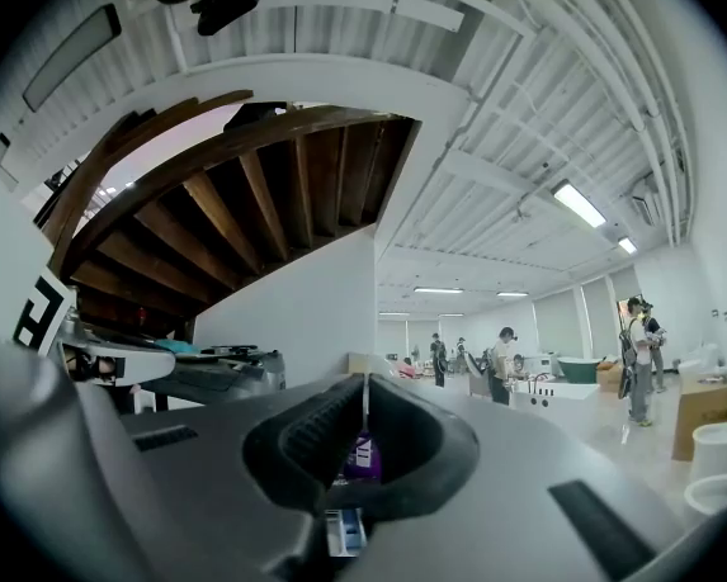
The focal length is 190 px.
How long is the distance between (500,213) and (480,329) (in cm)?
426.8

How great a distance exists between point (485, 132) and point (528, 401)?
3.285 meters

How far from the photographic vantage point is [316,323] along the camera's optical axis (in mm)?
1739

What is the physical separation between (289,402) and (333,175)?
1.337 metres

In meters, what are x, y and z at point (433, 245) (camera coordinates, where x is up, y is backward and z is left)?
(0.675, -2.686, -1.035)

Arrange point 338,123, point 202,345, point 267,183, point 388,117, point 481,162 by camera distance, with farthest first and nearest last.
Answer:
point 202,345, point 481,162, point 267,183, point 388,117, point 338,123

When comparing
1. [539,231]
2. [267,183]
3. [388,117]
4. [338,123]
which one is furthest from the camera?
[539,231]

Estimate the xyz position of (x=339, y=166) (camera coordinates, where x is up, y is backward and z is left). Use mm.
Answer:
(776, -1060, 156)

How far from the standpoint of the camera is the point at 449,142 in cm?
94.4

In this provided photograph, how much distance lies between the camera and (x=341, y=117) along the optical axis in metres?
0.730

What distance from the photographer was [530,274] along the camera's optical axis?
348.2 centimetres

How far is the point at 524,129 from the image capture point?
0.882 m

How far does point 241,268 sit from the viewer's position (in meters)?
1.484

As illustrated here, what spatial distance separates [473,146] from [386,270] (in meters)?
2.588

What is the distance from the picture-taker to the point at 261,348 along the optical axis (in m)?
1.570

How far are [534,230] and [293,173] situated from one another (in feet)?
9.958

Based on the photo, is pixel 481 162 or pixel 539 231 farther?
pixel 539 231

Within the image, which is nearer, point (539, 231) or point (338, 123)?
point (338, 123)

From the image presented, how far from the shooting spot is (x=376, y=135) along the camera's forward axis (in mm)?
963

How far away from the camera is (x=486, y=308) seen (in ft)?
16.840

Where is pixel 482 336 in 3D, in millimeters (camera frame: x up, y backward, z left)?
(-1363, -4958, -3456)

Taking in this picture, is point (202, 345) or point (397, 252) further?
point (397, 252)

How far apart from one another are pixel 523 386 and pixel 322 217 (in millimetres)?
3549
